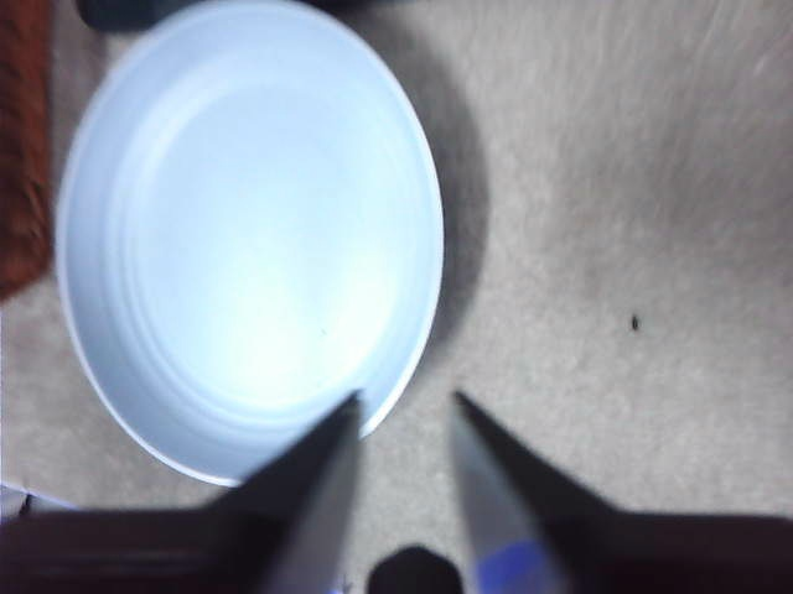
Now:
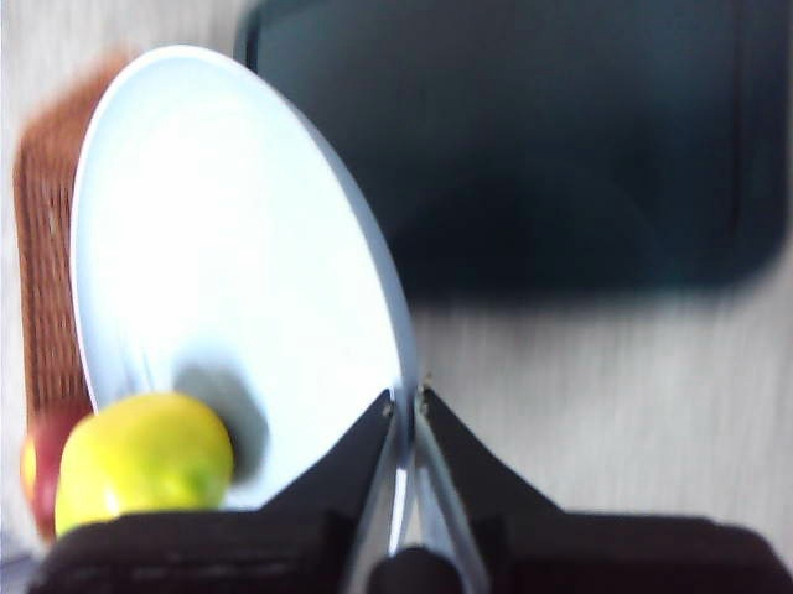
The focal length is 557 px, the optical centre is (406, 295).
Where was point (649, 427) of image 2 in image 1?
[496, 98]
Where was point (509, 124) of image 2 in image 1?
out of view
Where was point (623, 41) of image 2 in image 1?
out of view
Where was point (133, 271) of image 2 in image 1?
out of view
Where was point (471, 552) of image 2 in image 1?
on the gripper
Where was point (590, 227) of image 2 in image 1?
out of view
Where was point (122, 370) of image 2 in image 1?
out of view
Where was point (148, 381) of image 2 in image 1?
out of view
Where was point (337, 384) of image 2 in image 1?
out of view
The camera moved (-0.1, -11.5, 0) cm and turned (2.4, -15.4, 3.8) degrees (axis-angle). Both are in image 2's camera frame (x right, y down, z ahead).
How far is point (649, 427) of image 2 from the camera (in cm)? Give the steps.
In image 1: (496, 98)
Lens distortion: small
Corrected for the turn = (496, 98) rotated by (-2.4, 15.4, -3.8) degrees = (644, 98)
Disparity in y = 98 - 427 = -329 px
Pixels from centre = 98 - 295 = -197 px
Depth = (focal length * move down - pixels from centre * move ahead) / disparity = (557 * (-11.5) - (-197) * 0) / (-329) = (-6405.5 - 0) / (-329) = -6405.5 / (-329) = 19.5 cm
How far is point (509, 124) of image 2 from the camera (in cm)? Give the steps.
In image 1: out of view, so can't triangulate
Estimated depth ~ 21.7 cm
